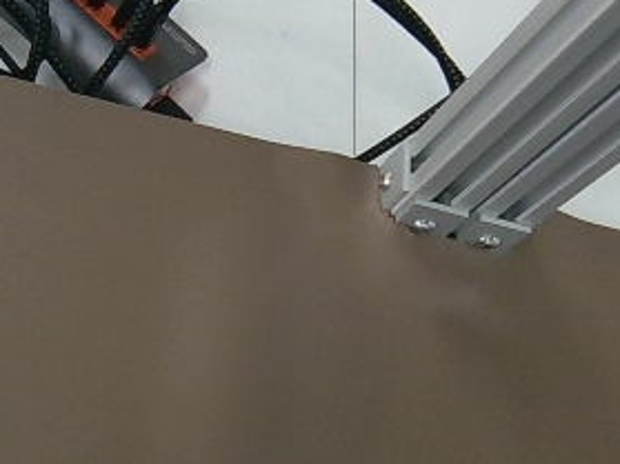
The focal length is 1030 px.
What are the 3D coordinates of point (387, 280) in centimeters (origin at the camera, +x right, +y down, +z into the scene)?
(3.3, 2.1, 44.7)

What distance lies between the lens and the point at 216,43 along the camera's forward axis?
0.566 metres

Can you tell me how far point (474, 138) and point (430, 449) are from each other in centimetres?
12.5

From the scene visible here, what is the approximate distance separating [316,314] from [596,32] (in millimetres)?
152

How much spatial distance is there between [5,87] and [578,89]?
217 millimetres

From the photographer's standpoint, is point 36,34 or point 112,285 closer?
point 112,285

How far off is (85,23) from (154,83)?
43 millimetres

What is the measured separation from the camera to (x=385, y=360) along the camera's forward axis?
16.86 inches

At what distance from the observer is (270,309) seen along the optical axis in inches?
16.36

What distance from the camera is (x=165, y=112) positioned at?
1.681 ft

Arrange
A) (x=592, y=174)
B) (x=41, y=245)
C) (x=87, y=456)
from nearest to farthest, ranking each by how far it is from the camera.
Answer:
(x=87, y=456), (x=41, y=245), (x=592, y=174)

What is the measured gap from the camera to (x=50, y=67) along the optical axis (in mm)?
484

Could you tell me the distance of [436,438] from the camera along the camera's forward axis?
422 millimetres

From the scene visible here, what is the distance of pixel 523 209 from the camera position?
0.452m

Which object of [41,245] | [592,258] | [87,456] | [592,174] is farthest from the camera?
[592,258]

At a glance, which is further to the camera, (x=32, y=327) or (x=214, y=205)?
(x=214, y=205)

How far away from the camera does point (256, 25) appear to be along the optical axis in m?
0.585

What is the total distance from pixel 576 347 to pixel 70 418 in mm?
237

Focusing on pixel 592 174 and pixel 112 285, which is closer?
pixel 112 285

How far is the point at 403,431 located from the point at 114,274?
0.132m

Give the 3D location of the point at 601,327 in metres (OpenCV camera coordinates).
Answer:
(0.135, 0.045, 0.488)

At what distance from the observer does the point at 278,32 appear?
23.19 inches

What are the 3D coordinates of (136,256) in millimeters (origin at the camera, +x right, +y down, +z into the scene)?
(-68, 9, 400)
